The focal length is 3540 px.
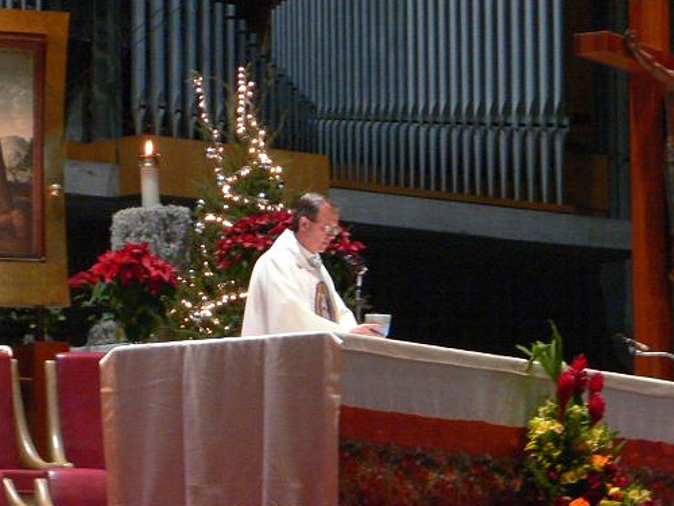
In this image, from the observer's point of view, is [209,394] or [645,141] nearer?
[209,394]

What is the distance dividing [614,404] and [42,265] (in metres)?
5.42

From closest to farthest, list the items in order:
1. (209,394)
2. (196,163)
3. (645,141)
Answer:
(209,394) < (645,141) < (196,163)

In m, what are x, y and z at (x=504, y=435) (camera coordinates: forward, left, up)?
(10.71, -0.51, -0.55)

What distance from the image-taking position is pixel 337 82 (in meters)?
23.0

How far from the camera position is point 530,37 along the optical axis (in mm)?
21887

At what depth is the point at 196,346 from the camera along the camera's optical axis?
34.7ft

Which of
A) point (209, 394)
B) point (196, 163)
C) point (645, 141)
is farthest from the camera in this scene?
point (196, 163)

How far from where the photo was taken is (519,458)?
423 inches

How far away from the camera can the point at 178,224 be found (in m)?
16.8

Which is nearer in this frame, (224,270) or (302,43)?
(224,270)

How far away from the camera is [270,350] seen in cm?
1026

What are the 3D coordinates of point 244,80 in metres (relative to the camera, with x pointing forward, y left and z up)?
(20.06, 0.52, 0.98)

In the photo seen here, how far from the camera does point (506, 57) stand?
72.2ft

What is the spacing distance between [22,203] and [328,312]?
3555mm

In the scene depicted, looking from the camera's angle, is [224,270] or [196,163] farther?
[196,163]

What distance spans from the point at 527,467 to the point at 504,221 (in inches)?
483

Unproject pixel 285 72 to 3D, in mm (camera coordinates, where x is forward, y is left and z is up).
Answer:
(23090, 339, 1180)

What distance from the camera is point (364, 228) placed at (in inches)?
890

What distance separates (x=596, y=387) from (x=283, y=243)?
2.47 metres

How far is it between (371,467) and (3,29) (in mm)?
6729

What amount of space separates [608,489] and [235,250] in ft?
19.4

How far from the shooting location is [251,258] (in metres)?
16.4
